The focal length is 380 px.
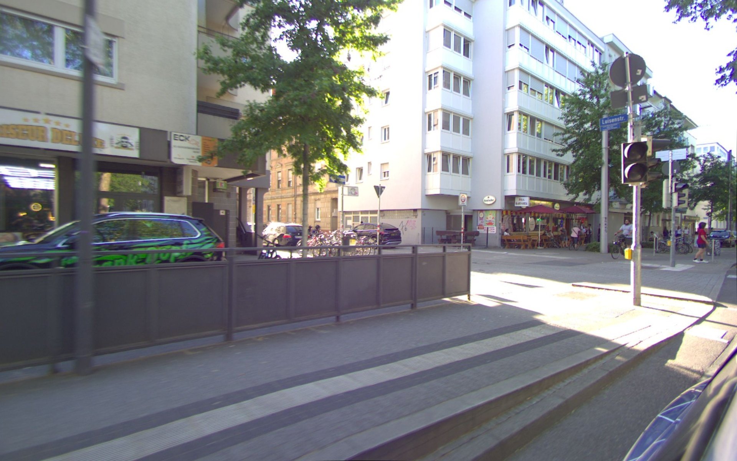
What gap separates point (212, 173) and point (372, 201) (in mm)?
16762

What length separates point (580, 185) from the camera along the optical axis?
25.3m

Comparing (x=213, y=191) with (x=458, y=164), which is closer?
(x=213, y=191)

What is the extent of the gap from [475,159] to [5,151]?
24.2m

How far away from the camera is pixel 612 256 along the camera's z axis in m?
18.9

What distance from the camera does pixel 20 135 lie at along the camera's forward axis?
811 centimetres

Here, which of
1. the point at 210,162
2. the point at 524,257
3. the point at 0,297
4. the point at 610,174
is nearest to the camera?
the point at 0,297

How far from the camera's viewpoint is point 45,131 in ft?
27.5

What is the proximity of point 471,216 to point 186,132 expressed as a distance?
21.1 metres

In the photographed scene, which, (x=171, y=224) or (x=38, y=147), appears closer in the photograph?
(x=171, y=224)

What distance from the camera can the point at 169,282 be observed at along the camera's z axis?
11.8 feet

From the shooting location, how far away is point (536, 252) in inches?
807

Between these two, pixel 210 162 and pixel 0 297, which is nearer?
pixel 0 297

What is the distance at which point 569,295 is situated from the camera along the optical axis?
26.1 ft

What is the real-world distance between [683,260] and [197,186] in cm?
2086

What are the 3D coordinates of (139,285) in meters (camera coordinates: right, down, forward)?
(-2.03, 0.51, 3.44)

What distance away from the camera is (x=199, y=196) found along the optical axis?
47.6ft

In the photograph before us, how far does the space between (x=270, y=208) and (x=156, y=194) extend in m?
32.2

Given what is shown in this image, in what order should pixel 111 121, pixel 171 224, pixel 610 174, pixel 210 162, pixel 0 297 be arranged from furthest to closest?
pixel 610 174
pixel 210 162
pixel 111 121
pixel 171 224
pixel 0 297

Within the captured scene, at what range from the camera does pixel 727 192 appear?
39.6m

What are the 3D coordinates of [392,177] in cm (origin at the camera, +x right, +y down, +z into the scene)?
(208, -341, 2775)

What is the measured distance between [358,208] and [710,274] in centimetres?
2192

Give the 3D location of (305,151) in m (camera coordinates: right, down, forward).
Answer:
(-1.82, -2.23, 11.93)
